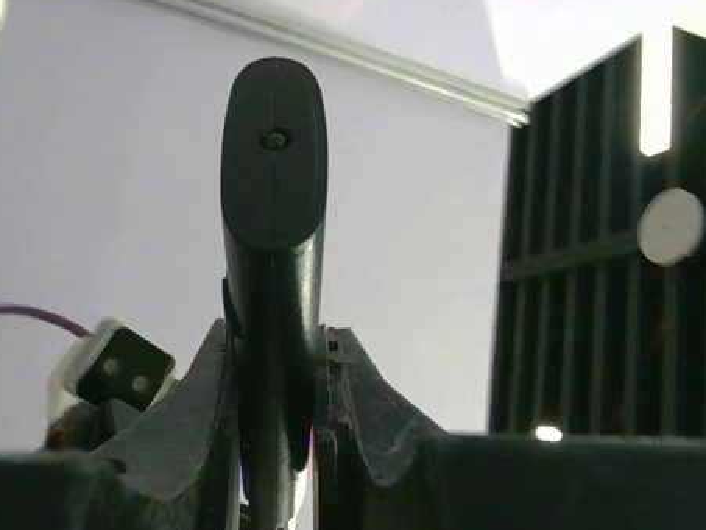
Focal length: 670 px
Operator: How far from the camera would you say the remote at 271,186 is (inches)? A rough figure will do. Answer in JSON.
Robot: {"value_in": 3}
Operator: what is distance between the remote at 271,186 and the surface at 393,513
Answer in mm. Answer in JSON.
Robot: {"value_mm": 53}
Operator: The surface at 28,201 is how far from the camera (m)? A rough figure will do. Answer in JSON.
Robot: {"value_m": 0.81}
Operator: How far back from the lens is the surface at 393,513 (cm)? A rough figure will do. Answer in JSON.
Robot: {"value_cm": 5}
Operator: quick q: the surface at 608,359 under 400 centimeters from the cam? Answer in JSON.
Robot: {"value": true}
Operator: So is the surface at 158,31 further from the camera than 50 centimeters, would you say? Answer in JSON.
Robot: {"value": true}
